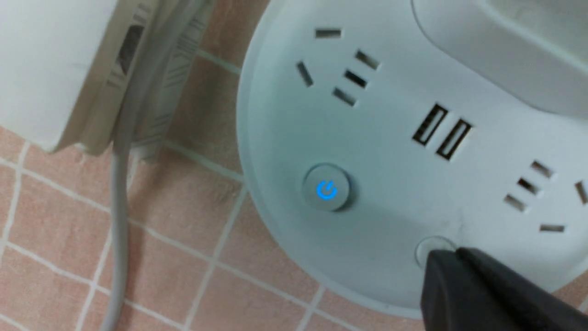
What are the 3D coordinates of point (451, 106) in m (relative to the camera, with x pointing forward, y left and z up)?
(0.127, -0.045, 0.020)

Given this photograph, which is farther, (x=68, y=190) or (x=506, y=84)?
(x=68, y=190)

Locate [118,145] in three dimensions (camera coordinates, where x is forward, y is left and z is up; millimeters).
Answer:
(161, 71, 11)

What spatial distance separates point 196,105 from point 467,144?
10.3 centimetres

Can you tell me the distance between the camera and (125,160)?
165mm

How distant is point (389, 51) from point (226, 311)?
133mm

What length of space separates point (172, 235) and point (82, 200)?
4.3 centimetres

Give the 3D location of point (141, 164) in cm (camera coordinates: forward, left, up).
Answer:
(17.7, 6.8, 0.4)

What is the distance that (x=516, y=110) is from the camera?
0.410 feet

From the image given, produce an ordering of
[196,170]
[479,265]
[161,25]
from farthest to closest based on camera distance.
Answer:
[196,170]
[161,25]
[479,265]

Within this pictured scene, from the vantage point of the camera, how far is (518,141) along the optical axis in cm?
12.7

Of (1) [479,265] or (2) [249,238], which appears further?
(2) [249,238]

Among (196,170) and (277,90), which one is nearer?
(277,90)

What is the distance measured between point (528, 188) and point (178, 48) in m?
0.13

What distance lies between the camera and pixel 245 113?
0.14 m

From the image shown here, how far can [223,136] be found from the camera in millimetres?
170

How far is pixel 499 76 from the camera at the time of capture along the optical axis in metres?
0.12

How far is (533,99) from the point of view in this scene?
0.393 feet

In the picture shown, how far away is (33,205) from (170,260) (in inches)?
2.66

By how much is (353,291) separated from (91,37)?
0.395ft

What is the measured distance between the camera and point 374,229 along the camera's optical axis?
13.9 cm

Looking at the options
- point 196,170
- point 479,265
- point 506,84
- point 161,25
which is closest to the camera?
point 479,265

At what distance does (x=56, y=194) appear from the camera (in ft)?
0.61
